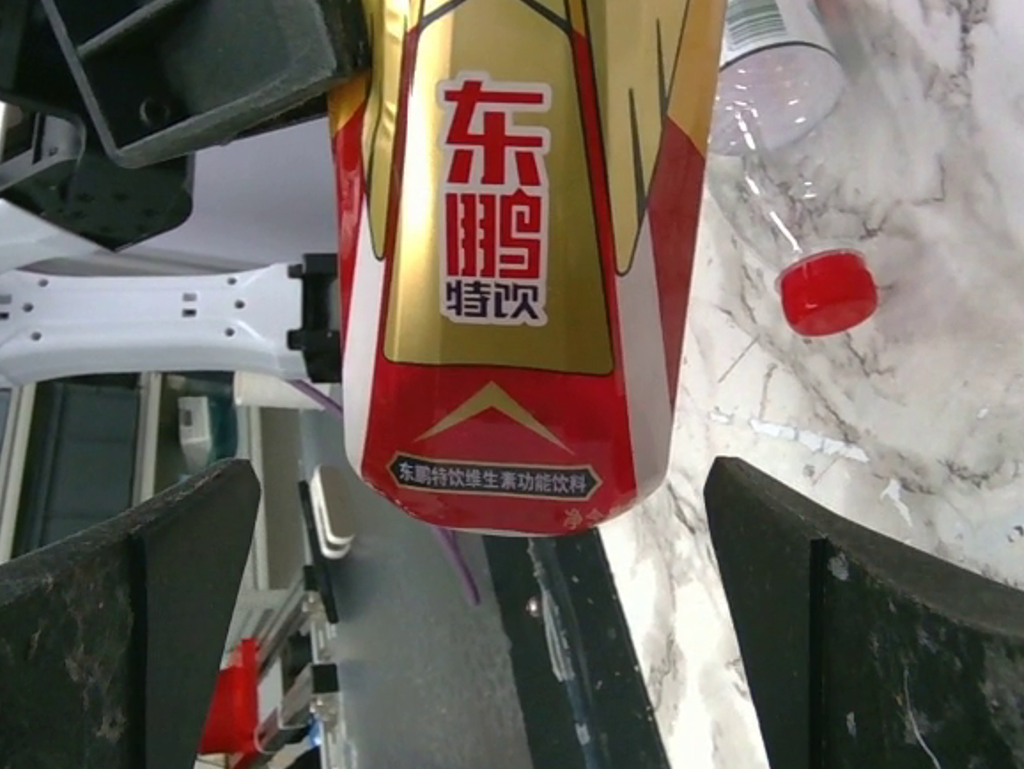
Camera-frame coordinates of the bottle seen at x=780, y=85 (x right, y down, z forward), in meters? -> 0.107, -0.115, 0.305
